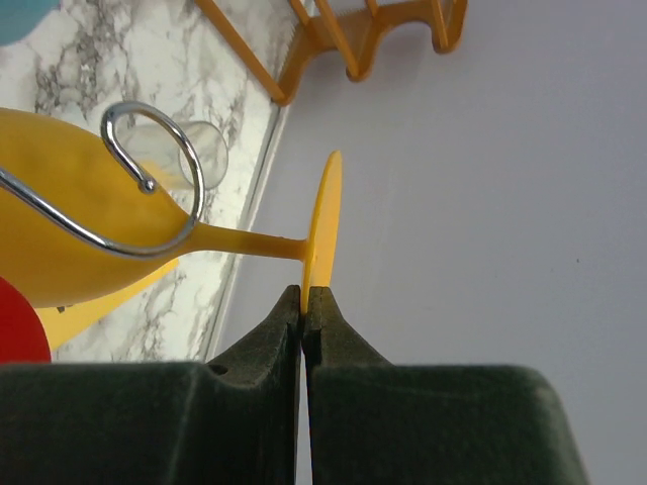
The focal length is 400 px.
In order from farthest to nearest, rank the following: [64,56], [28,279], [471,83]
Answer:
[471,83]
[64,56]
[28,279]

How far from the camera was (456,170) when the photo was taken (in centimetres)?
58.3

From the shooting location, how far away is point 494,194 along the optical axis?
1.804ft

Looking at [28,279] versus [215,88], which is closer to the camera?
[28,279]

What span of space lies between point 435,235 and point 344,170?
192 mm

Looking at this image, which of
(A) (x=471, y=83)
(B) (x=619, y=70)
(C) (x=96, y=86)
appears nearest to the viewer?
(C) (x=96, y=86)

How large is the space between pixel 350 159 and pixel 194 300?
336 mm

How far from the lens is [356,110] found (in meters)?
0.686

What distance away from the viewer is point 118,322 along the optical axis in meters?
0.493

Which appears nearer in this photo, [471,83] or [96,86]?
[96,86]

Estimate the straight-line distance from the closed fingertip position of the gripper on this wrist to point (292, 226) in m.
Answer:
0.530

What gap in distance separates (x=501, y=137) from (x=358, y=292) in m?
0.304

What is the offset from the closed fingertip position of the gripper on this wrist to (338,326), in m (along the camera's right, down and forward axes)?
(0.010, 0.003, -0.048)

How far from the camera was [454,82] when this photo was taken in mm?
623

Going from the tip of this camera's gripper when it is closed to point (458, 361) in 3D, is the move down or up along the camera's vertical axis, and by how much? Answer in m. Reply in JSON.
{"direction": "down", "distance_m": 0.132}

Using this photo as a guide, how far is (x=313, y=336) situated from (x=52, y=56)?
0.453 meters

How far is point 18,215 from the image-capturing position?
12.2cm

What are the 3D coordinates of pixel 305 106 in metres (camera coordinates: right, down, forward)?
(-0.036, -0.255, 0.736)

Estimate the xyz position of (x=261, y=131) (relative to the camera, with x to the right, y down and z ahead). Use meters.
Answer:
(-0.112, -0.196, 0.694)

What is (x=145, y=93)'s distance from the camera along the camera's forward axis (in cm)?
48.7

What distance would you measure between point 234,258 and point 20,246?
552 mm

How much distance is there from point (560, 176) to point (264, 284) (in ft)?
1.521

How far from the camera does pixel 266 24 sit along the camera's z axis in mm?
667

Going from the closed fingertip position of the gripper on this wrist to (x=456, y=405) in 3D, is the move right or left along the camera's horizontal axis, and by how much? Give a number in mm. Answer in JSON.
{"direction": "right", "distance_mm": 18}

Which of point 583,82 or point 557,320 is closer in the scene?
point 557,320

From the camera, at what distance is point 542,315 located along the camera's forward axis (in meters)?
0.484

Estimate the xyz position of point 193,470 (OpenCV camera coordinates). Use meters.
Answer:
(-0.010, 0.017, 0.030)
